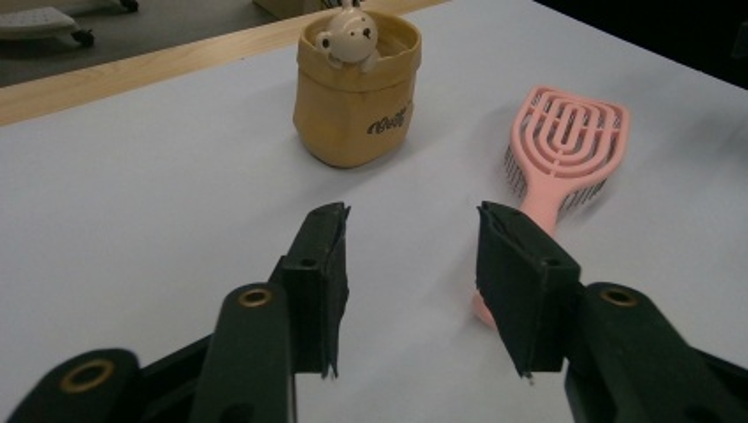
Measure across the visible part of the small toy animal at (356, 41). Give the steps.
Real size ≈ 3.1 cm
Edge pixels: (329, 21), (376, 56)
Size in pixels = √((376 − 329)² + (56 − 21)²) = 59 px
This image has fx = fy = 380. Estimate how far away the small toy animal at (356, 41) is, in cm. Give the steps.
Depth = focal length × real size / size in pixels = 380 × 3.1 / 59 = 20.0 cm
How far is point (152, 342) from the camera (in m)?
0.18
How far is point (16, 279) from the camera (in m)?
0.19
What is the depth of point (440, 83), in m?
0.35
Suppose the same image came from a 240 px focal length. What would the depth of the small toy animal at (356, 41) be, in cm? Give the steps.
Depth = focal length × real size / size in pixels = 240 × 3.1 / 59 = 12.6 cm
